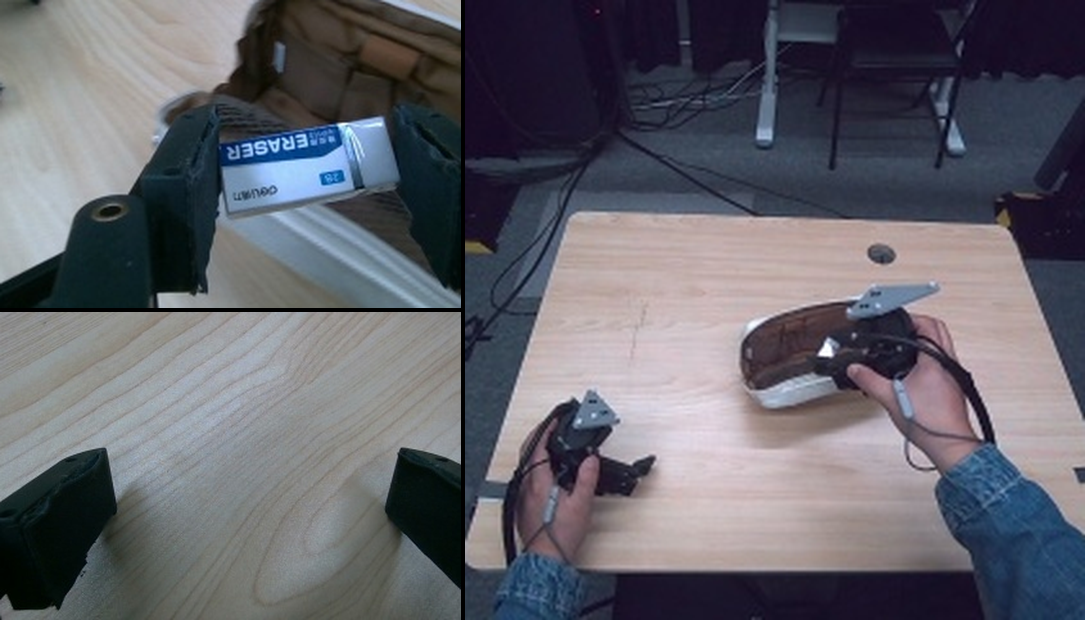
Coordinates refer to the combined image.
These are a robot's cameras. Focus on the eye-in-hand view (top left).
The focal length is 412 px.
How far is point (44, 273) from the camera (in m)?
0.065
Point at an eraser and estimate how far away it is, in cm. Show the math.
Pixel: (306, 163)
Endpoints: (222, 181), (393, 153)
Span in pixels = √((393 - 222)² + (181 - 153)²) = 173 px
Actual span ≈ 3.8 cm
Depth = focal length · actual span / span in pixels = 412 · 3.8 / 173 = 9.0 cm
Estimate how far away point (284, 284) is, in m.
0.219
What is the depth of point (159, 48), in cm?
30.4
